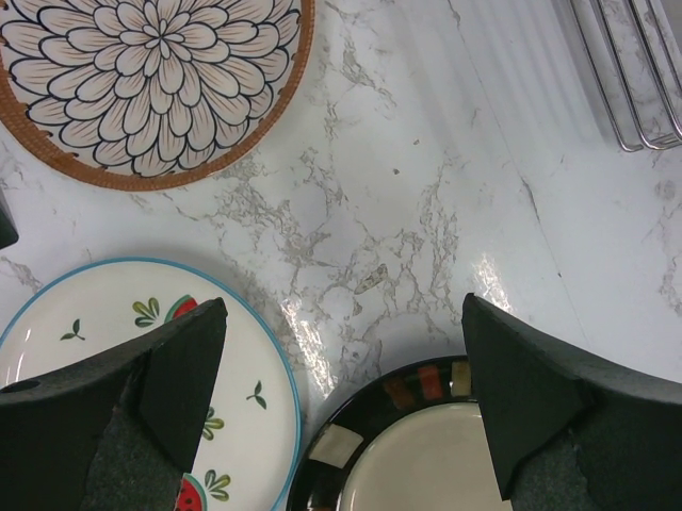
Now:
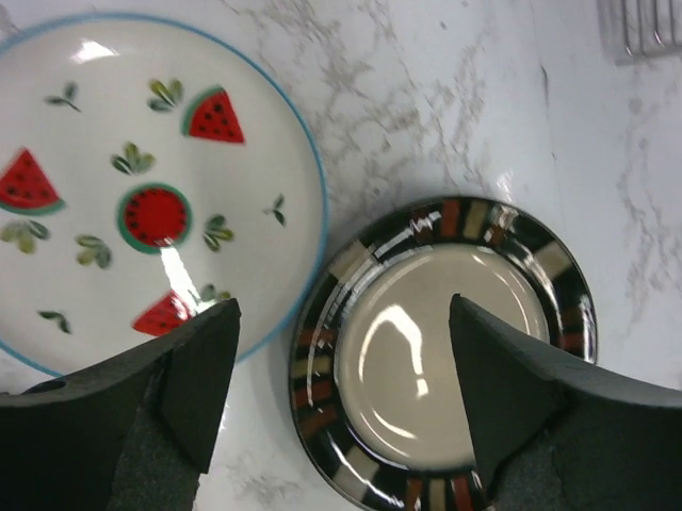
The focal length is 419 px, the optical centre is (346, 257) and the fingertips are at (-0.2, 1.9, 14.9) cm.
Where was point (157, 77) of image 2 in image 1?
[139, 300]
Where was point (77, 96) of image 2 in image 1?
[83, 329]
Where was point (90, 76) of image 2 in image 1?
[90, 311]
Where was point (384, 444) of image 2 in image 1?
out of view
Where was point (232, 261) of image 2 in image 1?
[227, 446]
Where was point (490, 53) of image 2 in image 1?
[457, 184]
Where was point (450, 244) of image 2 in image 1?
[438, 406]
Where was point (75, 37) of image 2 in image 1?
[74, 285]
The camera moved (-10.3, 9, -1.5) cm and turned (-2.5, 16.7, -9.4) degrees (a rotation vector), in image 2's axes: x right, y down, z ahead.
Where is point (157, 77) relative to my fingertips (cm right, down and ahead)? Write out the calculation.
Same point in image 1: (139, 300)
Lens distortion: small
With the camera's turn undone = (139, 300) rotated by (2.5, -16.7, 9.4) degrees = (-47, 236)
Shift in x = -47 - 157 = -204 px
Pixels from centre = -47 - 346 = -393 px
Depth = (focal length × move right - pixels from centre × move ahead) / shift = (419 × (-10.3) - (-393) × (-1.5)) / (-204) = (-4315.7 - 589.5) / (-204) = -4905.2 / (-204) = 24.0 cm
Right of the camera ≈ -11.1 cm
Down from the camera ≈ -10.5 cm
Offset = (right, down, depth) - fingertips = (-11.1, -10.5, 24.0) - (-0.2, 1.9, 14.9) = (-10.9, -12.4, 9.1) cm
Between the fingers? no
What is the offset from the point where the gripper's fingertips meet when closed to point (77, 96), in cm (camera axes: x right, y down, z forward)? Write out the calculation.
Same point in image 1: (83, 329)
Lens distortion: small
With the camera's turn undone = (83, 329) rotated by (2.5, -16.7, 9.4) degrees = (-141, 260)
Shift in x = -141 - 77 = -218 px
Pixels from centre = -141 - 346 = -487 px
Depth = (focal length × move right - pixels from centre × move ahead) / shift = (419 × (-10.3) - (-487) × (-1.5)) / (-218) = (-4315.7 - 730.5) / (-218) = -5046.2 / (-218) = 23.1 cm
Right of the camera ≈ -15.1 cm
Down from the camera ≈ -9.1 cm
Offset = (right, down, depth) - fingertips = (-15.1, -9.1, 23.1) - (-0.2, 1.9, 14.9) = (-14.9, -11.0, 8.2) cm
Between the fingers? no
